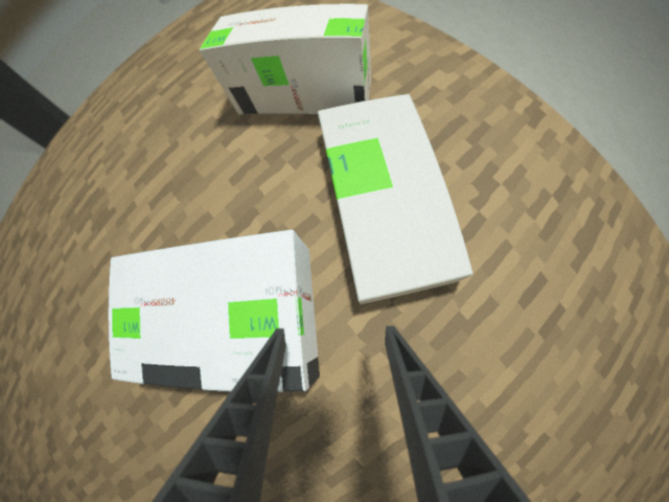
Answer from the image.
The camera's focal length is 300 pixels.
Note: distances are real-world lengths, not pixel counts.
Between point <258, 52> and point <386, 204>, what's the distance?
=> 0.120 m
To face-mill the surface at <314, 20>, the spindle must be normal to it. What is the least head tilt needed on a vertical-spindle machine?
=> 0 degrees
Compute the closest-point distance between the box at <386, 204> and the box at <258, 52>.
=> 0.006 m
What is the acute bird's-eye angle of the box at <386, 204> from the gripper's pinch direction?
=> 80 degrees
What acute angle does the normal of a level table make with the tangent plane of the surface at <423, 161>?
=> 90 degrees
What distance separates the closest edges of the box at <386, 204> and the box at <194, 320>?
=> 0.024 m
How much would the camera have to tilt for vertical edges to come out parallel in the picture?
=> 75 degrees
